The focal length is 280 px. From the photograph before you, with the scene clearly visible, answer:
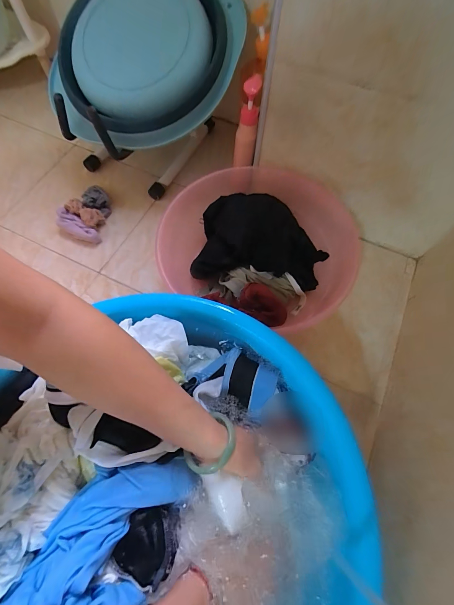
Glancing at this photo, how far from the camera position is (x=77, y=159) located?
73.4 centimetres

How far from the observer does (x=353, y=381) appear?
0.522 m

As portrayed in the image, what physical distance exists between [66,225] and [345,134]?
1.941 ft

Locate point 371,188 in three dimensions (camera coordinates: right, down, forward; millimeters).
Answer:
(289, -228, 560)

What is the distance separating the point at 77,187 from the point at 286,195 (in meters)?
0.523

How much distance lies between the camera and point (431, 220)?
0.574 meters

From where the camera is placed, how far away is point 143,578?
0.287 meters

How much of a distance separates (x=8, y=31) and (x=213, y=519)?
3.869 ft

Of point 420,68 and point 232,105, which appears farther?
point 232,105

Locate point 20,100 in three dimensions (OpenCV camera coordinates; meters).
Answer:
(-0.620, -0.607, 0.842)

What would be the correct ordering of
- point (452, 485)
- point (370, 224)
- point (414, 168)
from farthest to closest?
point (370, 224) > point (414, 168) > point (452, 485)

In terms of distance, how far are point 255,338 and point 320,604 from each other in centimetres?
28.9

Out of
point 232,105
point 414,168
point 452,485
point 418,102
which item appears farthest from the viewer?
point 232,105

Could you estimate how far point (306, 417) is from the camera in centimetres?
36.9

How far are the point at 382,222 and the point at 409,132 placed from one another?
19.4 cm

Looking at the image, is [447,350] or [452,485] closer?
[452,485]

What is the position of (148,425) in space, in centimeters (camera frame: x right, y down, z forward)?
(-8.1, 12.7, 29.0)

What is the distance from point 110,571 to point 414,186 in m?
0.737

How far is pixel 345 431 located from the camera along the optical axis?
351 mm

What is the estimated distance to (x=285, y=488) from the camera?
1.123 feet

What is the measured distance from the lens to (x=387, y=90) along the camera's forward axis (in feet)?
1.321

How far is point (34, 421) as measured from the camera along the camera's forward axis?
0.346m

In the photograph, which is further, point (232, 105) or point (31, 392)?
point (232, 105)
